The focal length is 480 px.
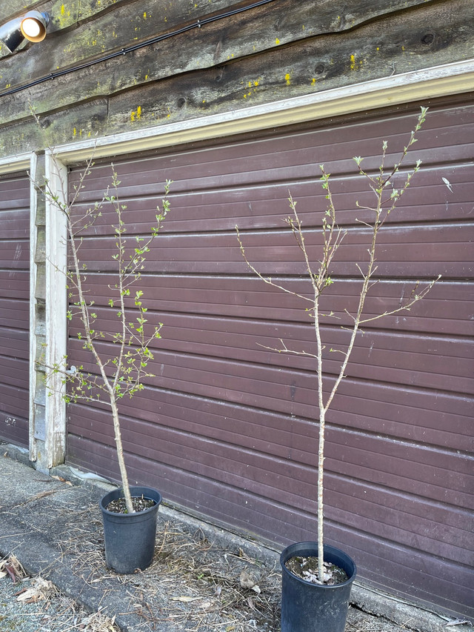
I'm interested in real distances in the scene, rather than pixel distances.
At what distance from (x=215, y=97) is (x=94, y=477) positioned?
3.05 meters

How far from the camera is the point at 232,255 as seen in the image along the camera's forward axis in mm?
3123

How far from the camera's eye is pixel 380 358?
2535 millimetres

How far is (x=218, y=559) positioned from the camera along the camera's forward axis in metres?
2.94

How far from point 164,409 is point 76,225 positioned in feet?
5.82

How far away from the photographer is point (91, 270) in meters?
3.96

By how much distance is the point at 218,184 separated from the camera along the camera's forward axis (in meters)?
3.18

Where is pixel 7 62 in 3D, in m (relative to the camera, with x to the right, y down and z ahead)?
(-2.18, -2.40, 4.52)

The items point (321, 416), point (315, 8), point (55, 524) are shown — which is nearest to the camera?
point (321, 416)

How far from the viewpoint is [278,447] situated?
2.91 m

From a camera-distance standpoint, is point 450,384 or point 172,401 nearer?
point 450,384

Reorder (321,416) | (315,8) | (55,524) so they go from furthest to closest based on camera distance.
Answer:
(55,524) → (315,8) → (321,416)

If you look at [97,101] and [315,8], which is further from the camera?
[97,101]

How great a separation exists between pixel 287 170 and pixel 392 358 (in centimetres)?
126

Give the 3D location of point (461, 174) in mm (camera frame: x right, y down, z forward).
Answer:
(1077, -680, 2291)

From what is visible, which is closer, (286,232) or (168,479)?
(286,232)

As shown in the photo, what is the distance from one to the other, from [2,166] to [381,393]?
163 inches

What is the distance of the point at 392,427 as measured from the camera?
8.16 feet

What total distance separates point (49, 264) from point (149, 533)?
2.42 metres

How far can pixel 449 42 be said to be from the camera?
2.21 metres

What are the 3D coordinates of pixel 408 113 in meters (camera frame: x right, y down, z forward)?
(0.87, -1.03, 2.43)

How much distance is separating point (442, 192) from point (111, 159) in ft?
8.50

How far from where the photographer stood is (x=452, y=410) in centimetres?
231
